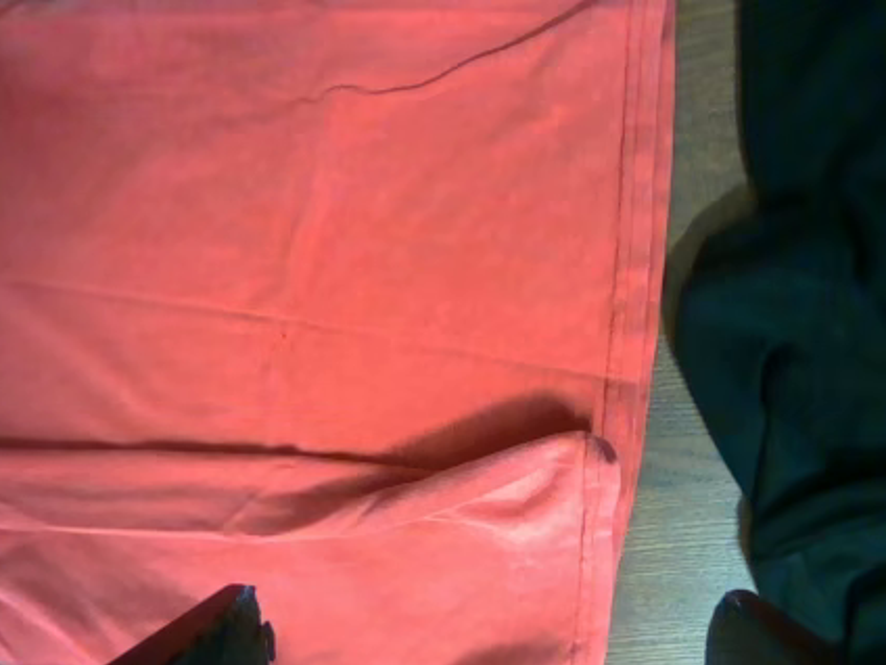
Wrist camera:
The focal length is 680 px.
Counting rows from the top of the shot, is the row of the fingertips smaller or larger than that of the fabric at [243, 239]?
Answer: Larger
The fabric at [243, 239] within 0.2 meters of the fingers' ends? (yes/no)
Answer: No
